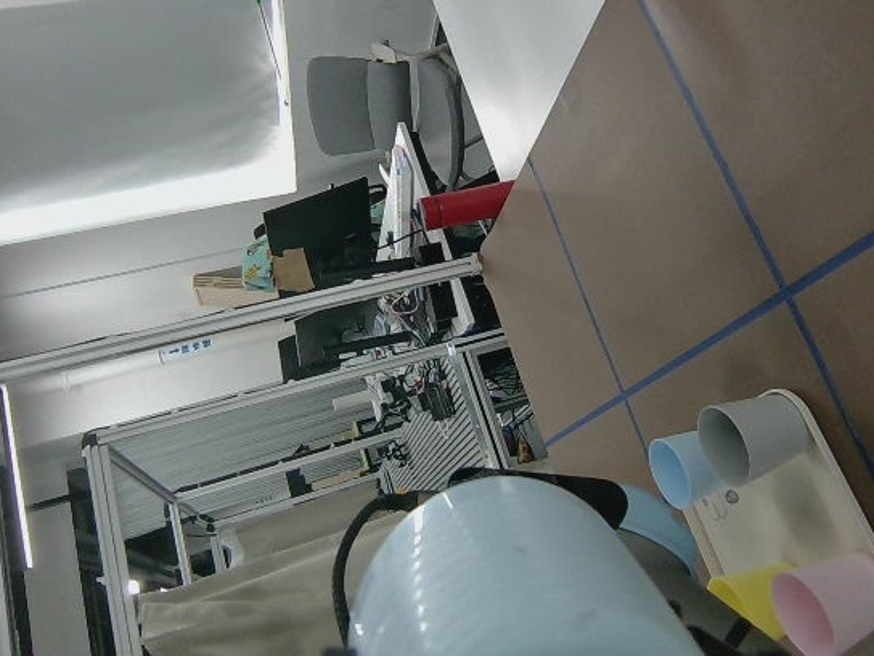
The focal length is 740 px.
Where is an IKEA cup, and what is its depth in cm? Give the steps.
Pixel: (685, 478)
Edges: (666, 438), (697, 499)
Size in pixels = sqrt((697 - 666)^2 + (499 - 438)^2) = 68 px
Real size ≈ 6.8 cm
Depth = focal length * real size / size in pixels = 740 * 6.8 / 68 = 74.0 cm
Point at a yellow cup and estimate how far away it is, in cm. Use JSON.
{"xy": [746, 592], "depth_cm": 72.7}
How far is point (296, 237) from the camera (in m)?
2.23
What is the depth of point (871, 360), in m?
0.61
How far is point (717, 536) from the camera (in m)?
0.90
